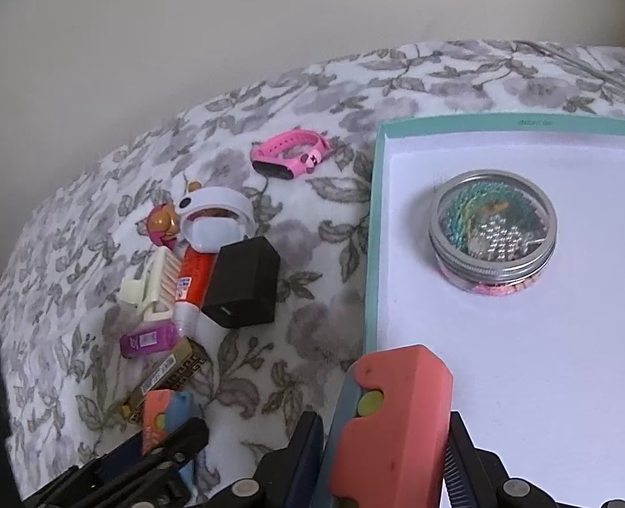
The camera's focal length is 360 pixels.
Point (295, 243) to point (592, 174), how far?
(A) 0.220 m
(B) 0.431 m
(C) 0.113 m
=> A
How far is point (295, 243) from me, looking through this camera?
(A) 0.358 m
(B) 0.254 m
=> B
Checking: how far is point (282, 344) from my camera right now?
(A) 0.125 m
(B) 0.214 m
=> B
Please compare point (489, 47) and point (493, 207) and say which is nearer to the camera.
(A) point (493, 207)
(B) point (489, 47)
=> A
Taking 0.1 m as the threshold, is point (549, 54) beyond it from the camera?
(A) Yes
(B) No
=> A
